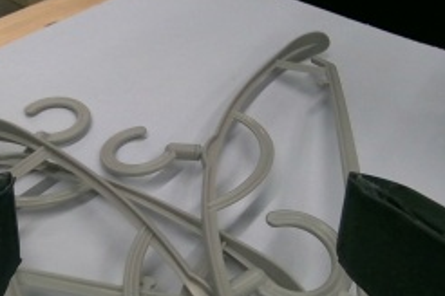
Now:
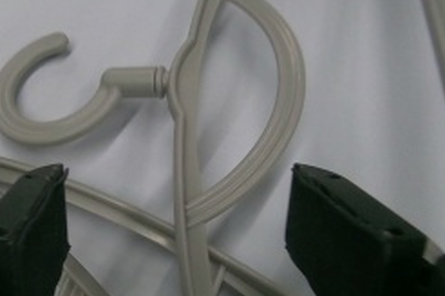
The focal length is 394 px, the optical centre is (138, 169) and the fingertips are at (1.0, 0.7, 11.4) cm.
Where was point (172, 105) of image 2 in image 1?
[204, 162]
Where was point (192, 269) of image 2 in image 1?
[211, 242]
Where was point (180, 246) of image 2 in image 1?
[204, 231]
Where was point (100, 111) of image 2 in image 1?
[163, 162]
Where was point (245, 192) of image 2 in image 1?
[241, 212]
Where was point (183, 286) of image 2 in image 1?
[206, 250]
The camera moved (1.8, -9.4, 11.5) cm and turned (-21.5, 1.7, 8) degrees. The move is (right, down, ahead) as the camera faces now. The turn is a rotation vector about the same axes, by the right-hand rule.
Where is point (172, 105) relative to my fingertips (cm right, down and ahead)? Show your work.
Match in image 1: (204, 162)
Lens distortion: small
With the camera's turn undone = (204, 162) rotated by (21.5, -1.7, -8) degrees = (184, -3)
Disparity in y = -3 - 105 = -108 px
Pixels from centre = -3 - 169 = -172 px
Depth = (focal length × move down - pixels from centre × move ahead) / disparity = (394 × (-9.4) - (-172) × 11.5) / (-108) = (-3703.6 - (-1978)) / (-108) = -1725.6 / (-108) = 16.0 cm
Right of the camera = (x - centre x) × depth / focal length = (172 - 138) × 16.0 / 394 = 1.4 cm
Down from the camera = (y - centre y) × depth / focal length = (105 - 169) × 16.0 / 394 = -2.6 cm
From the fingertips = (right, down, depth) - fingertips = (1.4, -2.6, 16.0) - (1.0, 0.7, 11.4) = (0.4, -3.3, 4.6) cm
Between the fingers? no
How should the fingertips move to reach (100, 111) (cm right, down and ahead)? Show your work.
Match in image 1: (163, 162)
Lens distortion: small
With the camera's turn undone = (163, 162) rotated by (21.5, -1.7, -8) degrees = (140, 3)
Disparity in y = 3 - 111 = -108 px
Pixels from centre = 3 - 169 = -166 px
Depth = (focal length × move down - pixels from centre × move ahead) / disparity = (394 × (-9.4) - (-166) × 11.5) / (-108) = (-3703.6 - (-1909)) / (-108) = -1794.6 / (-108) = 16.6 cm
Right of the camera = (x - centre x) × depth / focal length = (100 - 138) × 16.6 / 394 = -1.6 cm
Down from the camera = (y - centre y) × depth / focal length = (111 - 169) × 16.6 / 394 = -2.4 cm
From the fingertips = (right, down, depth) - fingertips = (-1.6, -2.4, 16.6) - (1.0, 0.7, 11.4) = (-2.6, -3.1, 5.2) cm
Between the fingers? no
